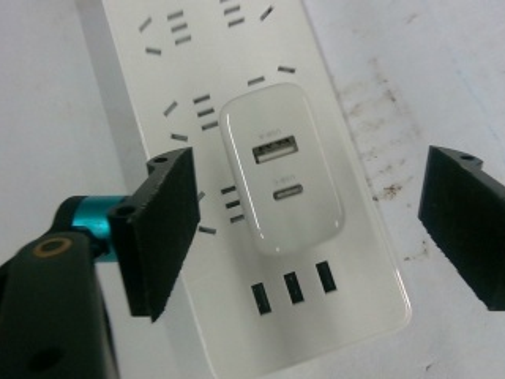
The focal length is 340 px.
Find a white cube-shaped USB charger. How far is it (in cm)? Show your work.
Pixel: (283, 169)
Edge pixels: (255, 92), (305, 246)
Span in pixels = √((305 - 255)² + (246 - 92)²) = 162 px
Actual span ≈ 6.9 cm
Depth = focal length × actual span / span in pixels = 340 × 6.9 / 162 = 14.5 cm
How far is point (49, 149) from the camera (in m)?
0.18
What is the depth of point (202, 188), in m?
0.14
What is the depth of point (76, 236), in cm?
7.2
